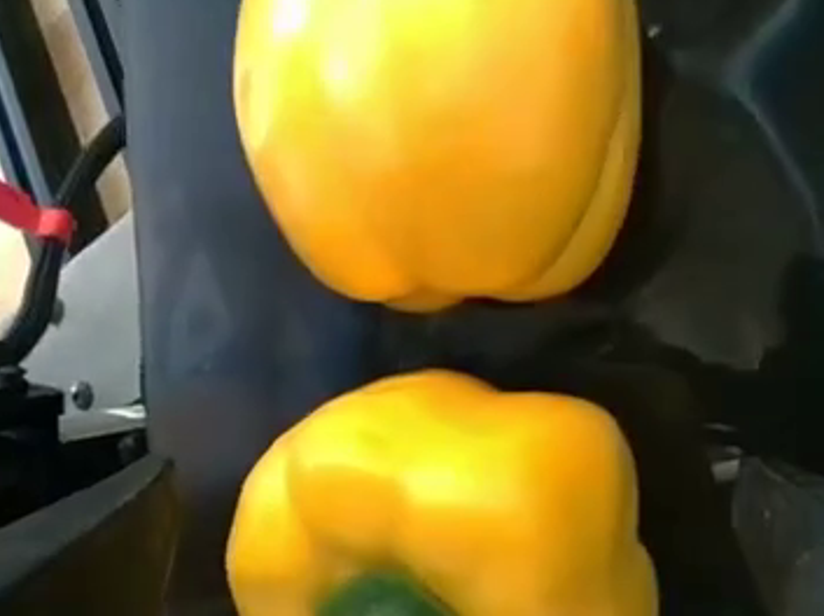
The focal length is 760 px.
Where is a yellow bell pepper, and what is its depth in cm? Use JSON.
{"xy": [444, 572], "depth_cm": 11.1}
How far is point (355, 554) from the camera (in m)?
0.118
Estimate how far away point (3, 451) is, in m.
0.144
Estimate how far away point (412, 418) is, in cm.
12.0
